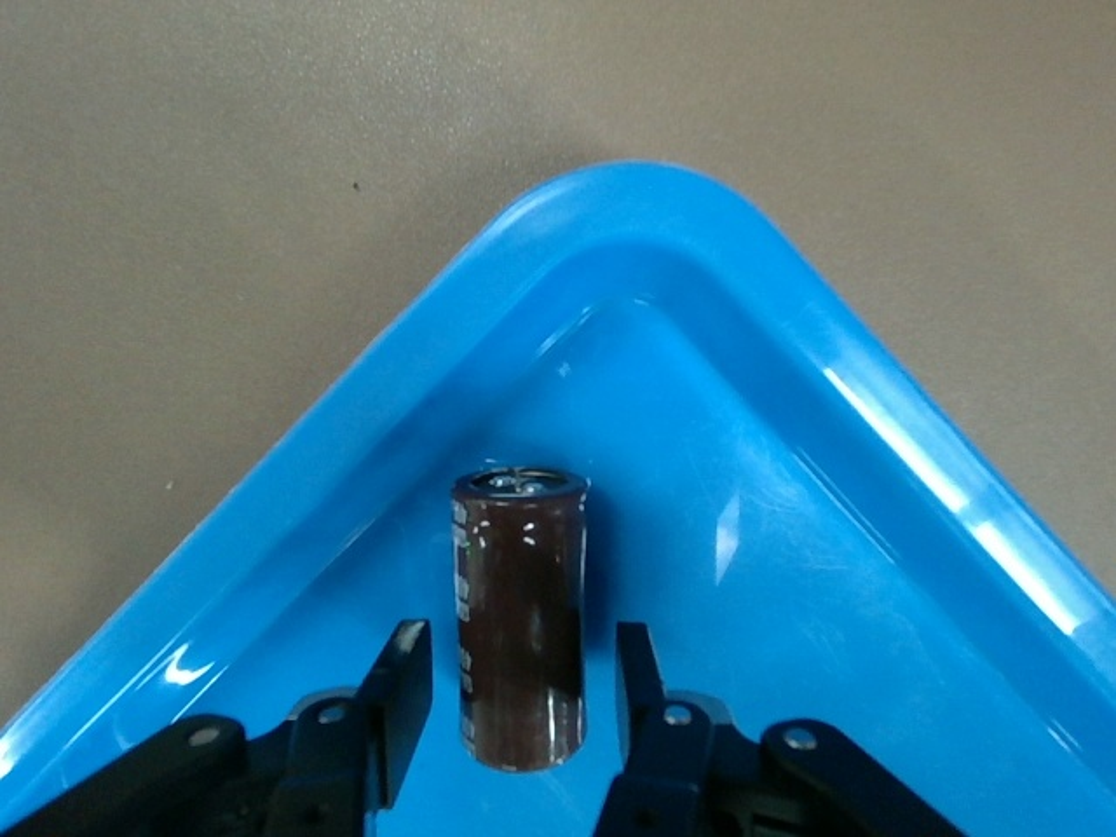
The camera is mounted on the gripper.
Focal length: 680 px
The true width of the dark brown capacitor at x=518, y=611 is 2.6cm.
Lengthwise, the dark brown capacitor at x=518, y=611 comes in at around 6.6cm.
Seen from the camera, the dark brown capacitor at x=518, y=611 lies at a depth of 13.9cm.
